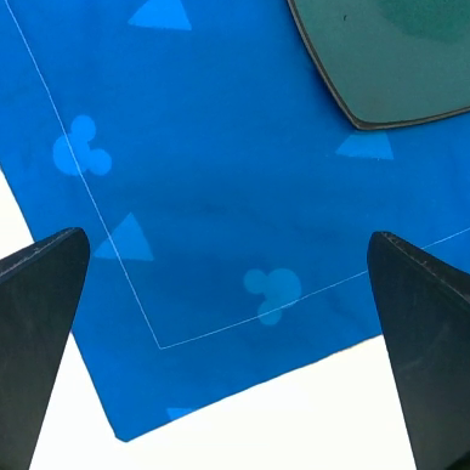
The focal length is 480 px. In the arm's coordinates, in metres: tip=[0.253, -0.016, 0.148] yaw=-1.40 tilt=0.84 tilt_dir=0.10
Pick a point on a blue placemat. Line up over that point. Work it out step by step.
Blue placemat: at (162, 118)
Where the gripper would land: (217, 205)
Gap right in the image ~ -0.033 m
Gap up in the image ~ 0.050 m
Image right, in the arm's axes = (cos(yaw), sin(yaw)) = (cos(-1.40), sin(-1.40)) = (0.170, -0.985)
Image up, in the arm's axes = (-sin(yaw), cos(yaw)) = (0.985, 0.170)
Move = gap right * image right + gap up * image up = -0.033 * (0.170, -0.985) + 0.050 * (0.985, 0.170) = (0.044, 0.041) m
Target = tip + move = (0.253, -0.016) + (0.044, 0.041) = (0.297, 0.025) m
Distance to move = sqrt(0.044**2 + 0.041**2) = 0.060 m
Already lined up (within 0.02 m)? 0.060 >= 0.02, so no
